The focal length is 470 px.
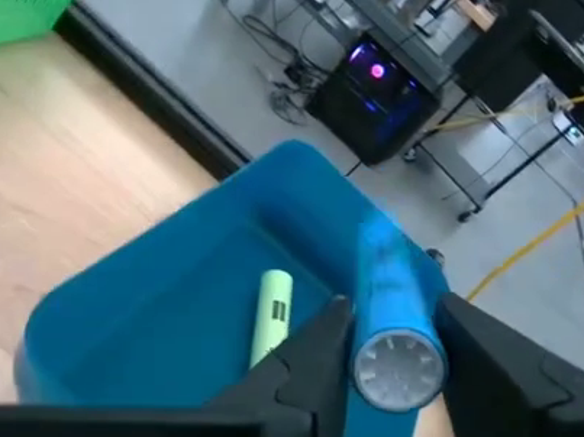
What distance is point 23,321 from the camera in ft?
0.63

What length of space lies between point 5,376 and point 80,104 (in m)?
0.16

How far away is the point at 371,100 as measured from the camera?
2.24 m

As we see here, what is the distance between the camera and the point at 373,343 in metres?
0.08

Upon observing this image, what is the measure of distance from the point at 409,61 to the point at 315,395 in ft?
7.53

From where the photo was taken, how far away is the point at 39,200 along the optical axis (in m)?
0.23

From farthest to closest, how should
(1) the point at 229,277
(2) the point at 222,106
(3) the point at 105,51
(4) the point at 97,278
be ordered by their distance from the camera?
(2) the point at 222,106 > (3) the point at 105,51 > (1) the point at 229,277 > (4) the point at 97,278

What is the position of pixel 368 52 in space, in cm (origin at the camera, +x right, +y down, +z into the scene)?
(36.1, -76.9, 215.9)

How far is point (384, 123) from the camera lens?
2.26 m

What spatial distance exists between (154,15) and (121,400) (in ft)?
7.00

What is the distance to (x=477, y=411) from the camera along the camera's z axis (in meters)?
0.07

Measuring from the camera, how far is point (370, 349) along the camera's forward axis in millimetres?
81

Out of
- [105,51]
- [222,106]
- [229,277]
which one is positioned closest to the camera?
[229,277]

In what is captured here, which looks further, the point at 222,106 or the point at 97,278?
the point at 222,106

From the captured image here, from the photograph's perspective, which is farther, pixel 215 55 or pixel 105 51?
pixel 215 55

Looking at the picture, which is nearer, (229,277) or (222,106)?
(229,277)

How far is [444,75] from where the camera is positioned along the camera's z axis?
7.032 feet

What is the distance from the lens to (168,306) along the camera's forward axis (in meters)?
0.23

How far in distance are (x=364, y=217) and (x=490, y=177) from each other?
3022 millimetres

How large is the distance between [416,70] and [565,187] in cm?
293.5

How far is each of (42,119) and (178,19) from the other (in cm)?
208.5

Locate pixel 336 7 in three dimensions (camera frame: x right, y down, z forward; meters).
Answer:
(0.247, -1.132, 2.518)

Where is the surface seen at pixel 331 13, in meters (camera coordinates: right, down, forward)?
(0.217, -1.107, 2.538)
